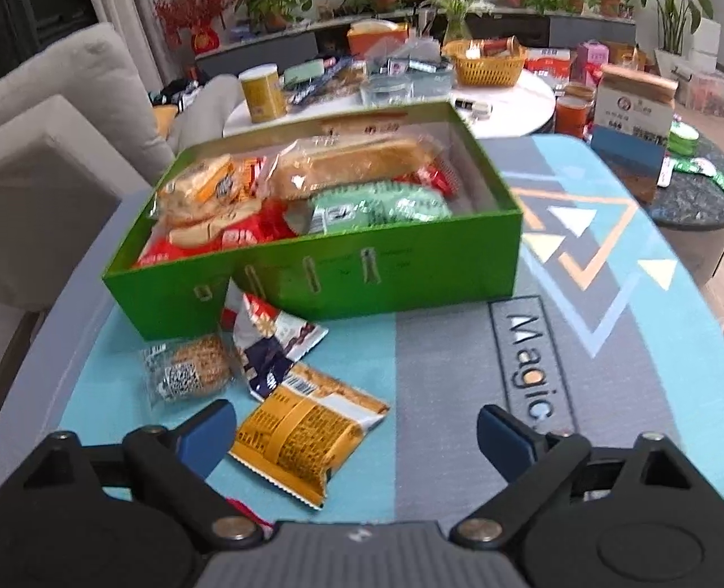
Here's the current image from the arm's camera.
round white table in frame	Yep
range to the spot at pixel (67, 32) (millimetres)	1370
the green box at (330, 276) depth from viewpoint (millimetres)	256
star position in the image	Not in view
beige sofa pixel	(14, 158)
